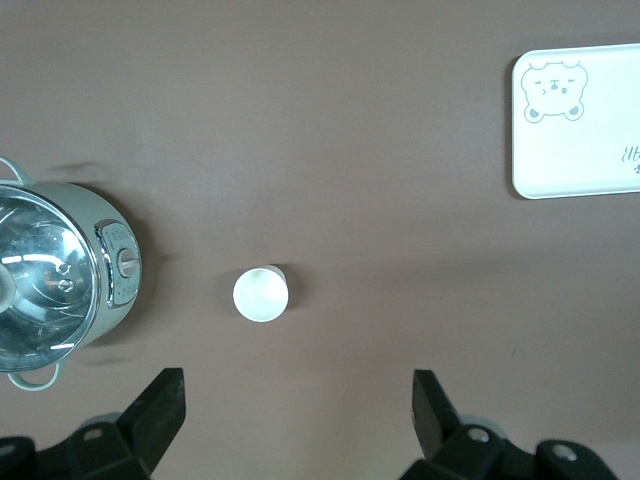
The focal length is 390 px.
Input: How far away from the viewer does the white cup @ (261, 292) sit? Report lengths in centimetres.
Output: Approximately 54.9 centimetres.
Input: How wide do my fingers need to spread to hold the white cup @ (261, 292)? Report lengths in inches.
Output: Approximately 3.0 inches.
